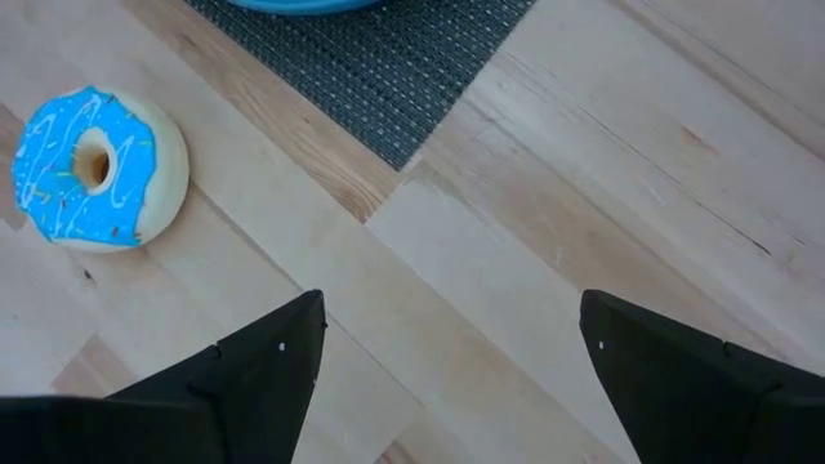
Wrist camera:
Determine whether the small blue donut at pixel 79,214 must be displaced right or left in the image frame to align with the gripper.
right
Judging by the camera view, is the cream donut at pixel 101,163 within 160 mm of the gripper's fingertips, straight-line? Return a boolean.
false
